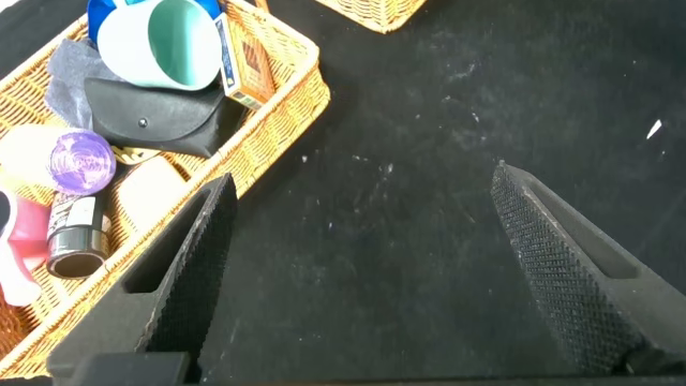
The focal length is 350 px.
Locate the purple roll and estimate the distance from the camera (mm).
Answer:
[81, 161], 330 mm

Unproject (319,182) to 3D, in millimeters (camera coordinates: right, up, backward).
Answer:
(-16, 9, -350)

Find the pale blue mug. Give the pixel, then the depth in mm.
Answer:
(161, 43), 332 mm

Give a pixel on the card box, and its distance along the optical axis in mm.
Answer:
(245, 64), 357 mm

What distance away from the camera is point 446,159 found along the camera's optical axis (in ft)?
1.090

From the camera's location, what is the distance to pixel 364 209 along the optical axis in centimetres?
32.9

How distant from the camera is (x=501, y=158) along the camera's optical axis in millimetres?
321

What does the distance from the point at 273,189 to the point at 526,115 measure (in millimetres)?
260

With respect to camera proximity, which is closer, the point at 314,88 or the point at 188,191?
the point at 188,191

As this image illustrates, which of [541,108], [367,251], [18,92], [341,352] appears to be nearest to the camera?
[341,352]

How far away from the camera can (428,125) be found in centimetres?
35.1

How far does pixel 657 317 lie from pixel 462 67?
35.3 centimetres

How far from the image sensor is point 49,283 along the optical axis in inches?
13.90

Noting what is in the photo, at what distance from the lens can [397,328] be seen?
28.1cm

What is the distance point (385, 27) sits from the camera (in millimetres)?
406

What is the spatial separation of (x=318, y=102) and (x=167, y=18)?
6.48 inches

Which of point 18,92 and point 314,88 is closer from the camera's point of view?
point 314,88

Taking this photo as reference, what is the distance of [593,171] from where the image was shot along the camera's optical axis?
0.982 ft

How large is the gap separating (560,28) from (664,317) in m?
0.402

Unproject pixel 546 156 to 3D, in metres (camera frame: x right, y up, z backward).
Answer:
(0.191, 0.032, -0.313)
